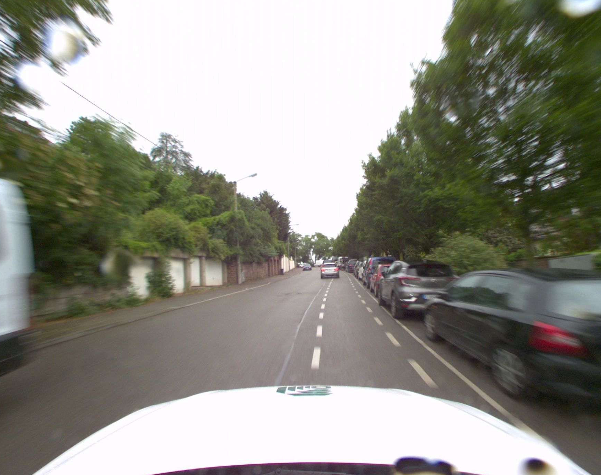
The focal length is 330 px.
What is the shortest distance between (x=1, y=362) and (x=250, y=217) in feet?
94.9

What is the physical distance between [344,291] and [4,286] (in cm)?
1453

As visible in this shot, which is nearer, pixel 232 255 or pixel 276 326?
pixel 276 326

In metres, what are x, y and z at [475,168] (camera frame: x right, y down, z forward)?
(3.56, -1.37, 6.91)

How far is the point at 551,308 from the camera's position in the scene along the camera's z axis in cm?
381

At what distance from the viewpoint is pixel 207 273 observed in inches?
975

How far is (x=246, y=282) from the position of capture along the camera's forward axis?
1114 inches

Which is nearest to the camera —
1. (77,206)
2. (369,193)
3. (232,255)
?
(77,206)

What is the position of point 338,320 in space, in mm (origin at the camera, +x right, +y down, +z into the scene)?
(970, 2121, 8449)

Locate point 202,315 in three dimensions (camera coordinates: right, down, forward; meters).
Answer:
(-2.93, 2.31, 9.85)

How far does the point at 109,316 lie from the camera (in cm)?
968

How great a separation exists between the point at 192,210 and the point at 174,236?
956 cm

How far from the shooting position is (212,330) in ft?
24.7

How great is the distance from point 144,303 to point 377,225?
50.3ft

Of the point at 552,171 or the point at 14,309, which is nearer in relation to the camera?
the point at 14,309

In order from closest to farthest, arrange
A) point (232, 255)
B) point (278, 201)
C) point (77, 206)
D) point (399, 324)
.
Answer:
point (399, 324) < point (77, 206) < point (232, 255) < point (278, 201)

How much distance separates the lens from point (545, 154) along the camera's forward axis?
6193 millimetres

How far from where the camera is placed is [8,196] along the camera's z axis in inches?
141

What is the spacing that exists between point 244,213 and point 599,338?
1130 inches

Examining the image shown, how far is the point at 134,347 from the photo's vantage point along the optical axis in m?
6.24

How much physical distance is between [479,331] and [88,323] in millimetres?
8735

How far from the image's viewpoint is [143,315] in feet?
31.8

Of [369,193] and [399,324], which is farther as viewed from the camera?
[369,193]
